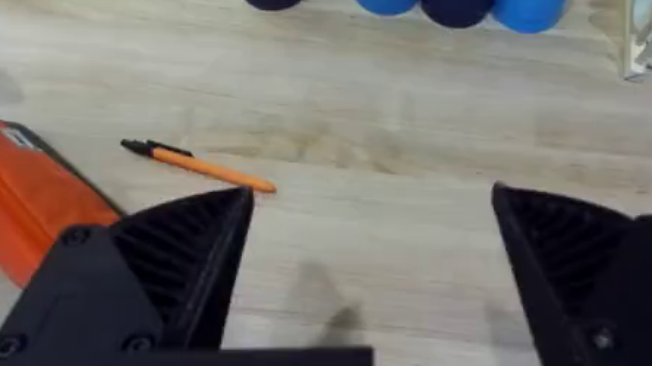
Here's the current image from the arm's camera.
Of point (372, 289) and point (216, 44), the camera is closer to point (372, 289).
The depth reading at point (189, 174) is 48.8 centimeters.
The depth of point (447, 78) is 52.0 centimeters.
